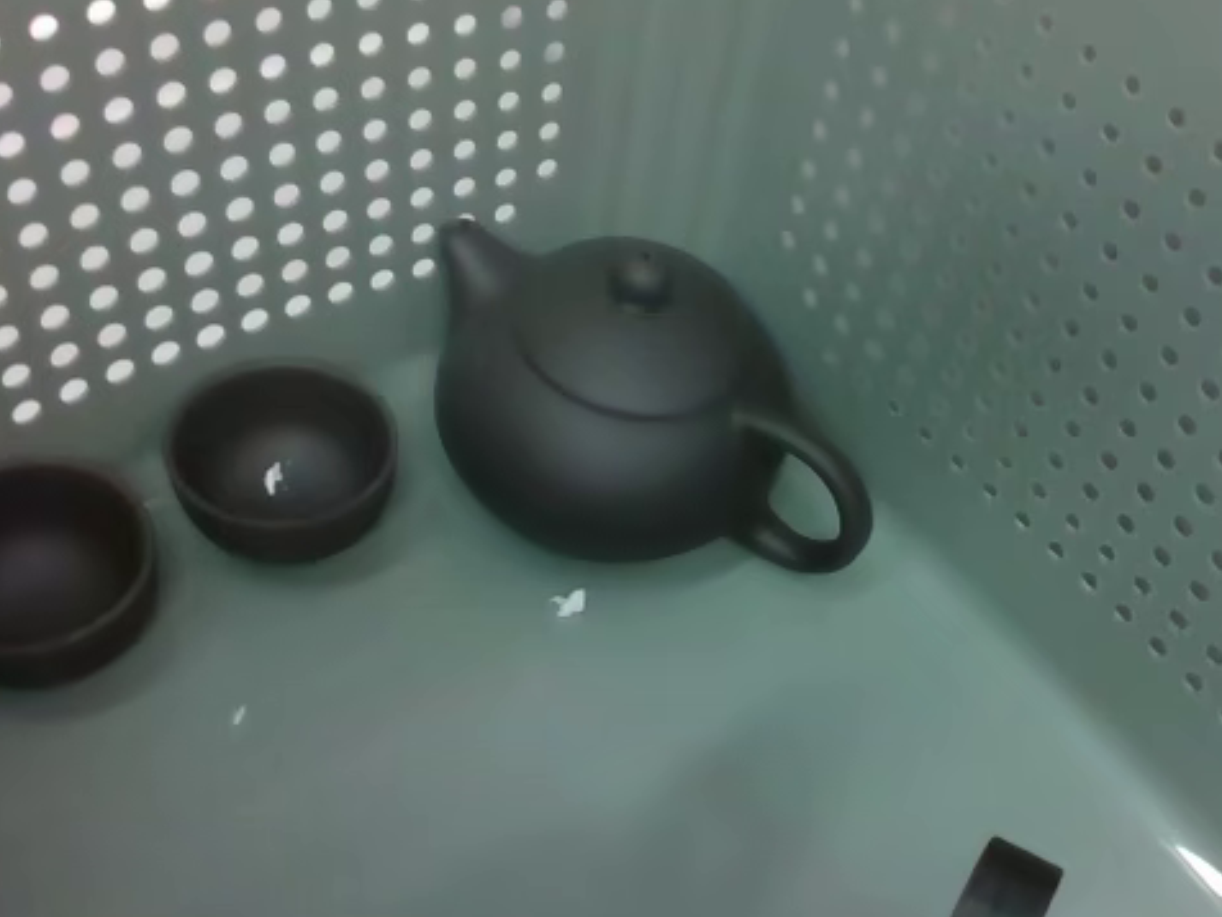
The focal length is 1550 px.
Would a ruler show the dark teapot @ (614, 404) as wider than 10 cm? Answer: no
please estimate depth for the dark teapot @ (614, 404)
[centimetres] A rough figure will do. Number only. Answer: 33
